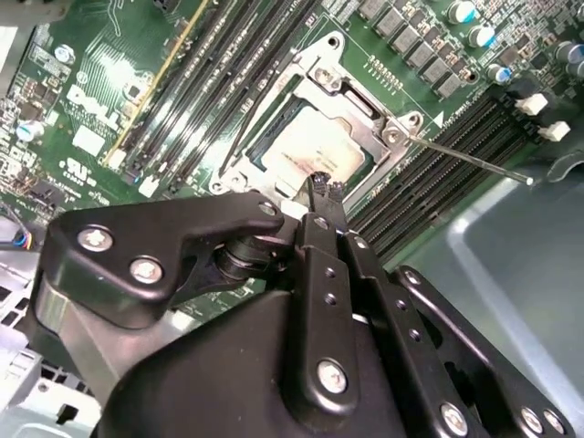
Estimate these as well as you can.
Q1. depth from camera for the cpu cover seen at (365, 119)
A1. 17.7cm or so.

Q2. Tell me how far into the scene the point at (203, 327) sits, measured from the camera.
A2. It's 7.2cm away.

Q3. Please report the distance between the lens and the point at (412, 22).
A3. 16.0cm, roughly.

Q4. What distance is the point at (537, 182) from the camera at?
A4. I'd say 18.7cm.

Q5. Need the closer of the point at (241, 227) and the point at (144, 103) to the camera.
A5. The point at (241, 227), I think.

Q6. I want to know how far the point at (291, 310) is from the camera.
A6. 8.4cm or so.

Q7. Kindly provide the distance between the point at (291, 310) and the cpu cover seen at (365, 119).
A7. It's about 12.1cm.

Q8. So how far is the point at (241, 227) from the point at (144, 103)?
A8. Approximately 10.8cm.

